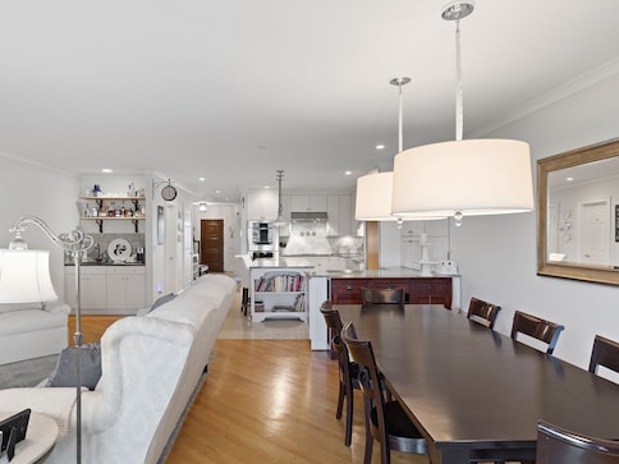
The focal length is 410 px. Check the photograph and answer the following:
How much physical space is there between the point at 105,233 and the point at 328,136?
15.5ft

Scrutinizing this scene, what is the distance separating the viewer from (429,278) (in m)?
4.77

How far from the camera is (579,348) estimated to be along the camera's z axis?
312 cm

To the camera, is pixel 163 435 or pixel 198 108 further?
pixel 198 108

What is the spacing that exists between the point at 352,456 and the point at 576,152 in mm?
2660

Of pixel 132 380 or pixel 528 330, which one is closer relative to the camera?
pixel 132 380

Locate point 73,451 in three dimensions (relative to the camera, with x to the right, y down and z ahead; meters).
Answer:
(-1.11, 1.04, 1.83)

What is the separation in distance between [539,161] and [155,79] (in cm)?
312

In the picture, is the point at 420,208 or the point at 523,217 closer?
the point at 420,208

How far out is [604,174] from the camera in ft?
9.64

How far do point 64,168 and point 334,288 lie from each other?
4726mm

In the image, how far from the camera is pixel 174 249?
8.23 meters

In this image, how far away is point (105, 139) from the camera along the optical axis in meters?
4.47

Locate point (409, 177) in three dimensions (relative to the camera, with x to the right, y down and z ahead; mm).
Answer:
(448, -248, 1890)

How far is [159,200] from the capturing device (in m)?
7.03

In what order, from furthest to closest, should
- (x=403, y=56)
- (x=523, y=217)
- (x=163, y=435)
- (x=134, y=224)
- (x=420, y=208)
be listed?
1. (x=134, y=224)
2. (x=523, y=217)
3. (x=403, y=56)
4. (x=163, y=435)
5. (x=420, y=208)

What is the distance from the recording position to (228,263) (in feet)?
44.3

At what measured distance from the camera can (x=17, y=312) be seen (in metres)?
4.39

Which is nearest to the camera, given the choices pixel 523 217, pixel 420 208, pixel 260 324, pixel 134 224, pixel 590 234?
pixel 420 208

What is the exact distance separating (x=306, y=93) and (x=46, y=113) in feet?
7.60

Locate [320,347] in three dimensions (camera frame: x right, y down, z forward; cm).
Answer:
(12, 135, 480)

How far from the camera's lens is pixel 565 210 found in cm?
328

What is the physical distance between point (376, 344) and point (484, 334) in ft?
2.47
